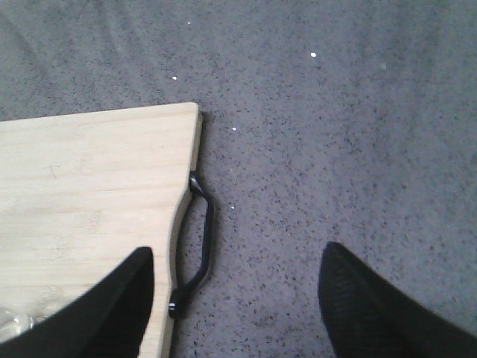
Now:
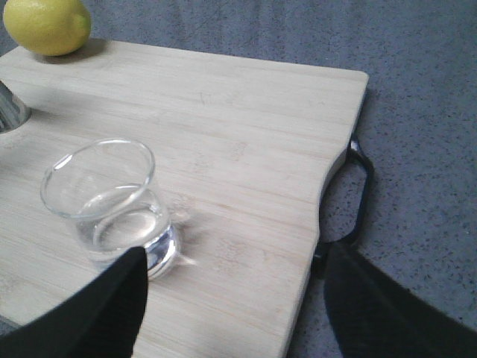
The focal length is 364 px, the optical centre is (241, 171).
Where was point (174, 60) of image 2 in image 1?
[17, 135]
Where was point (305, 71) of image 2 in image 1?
[144, 114]
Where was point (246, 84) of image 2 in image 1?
[92, 144]
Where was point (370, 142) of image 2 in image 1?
[211, 169]
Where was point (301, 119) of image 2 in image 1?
[146, 170]
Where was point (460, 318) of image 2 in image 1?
[287, 311]
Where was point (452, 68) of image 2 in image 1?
[270, 70]
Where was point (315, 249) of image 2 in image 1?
[170, 300]
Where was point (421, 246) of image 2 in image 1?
[257, 259]
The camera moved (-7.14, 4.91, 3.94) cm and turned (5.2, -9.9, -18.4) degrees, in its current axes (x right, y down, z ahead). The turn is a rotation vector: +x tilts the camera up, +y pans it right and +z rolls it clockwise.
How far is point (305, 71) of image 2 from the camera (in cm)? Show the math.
Same point in image 1: (144, 114)
Lens distortion: small
With the camera's turn undone = (144, 114) rotated by (-5.2, 9.9, 18.4) degrees = (225, 131)
Disparity in x = 225 - 305 = -80 px
Pixels from centre = 225 - 241 = -16 px
Depth = (focal length * move right - pixels from centre * move ahead) / disparity = (364 * (-7.14) - (-16) * 3.94) / (-80) = (-2598.96 - (-63.04)) / (-80) = -2535.92 / (-80) = 31.7 cm
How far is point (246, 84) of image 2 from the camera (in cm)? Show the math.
Same point in image 1: (92, 144)
Lens distortion: small
With the camera's turn undone = (92, 144) rotated by (-5.2, 9.9, 18.4) degrees = (171, 144)
Disparity in x = 171 - 246 = -75 px
Pixels from centre = 171 - 241 = -70 px
Depth = (focal length * move right - pixels from centre * move ahead) / disparity = (364 * (-7.14) - (-70) * 3.94) / (-75) = (-2598.96 - (-275.8)) / (-75) = -2323.16 / (-75) = 31.0 cm
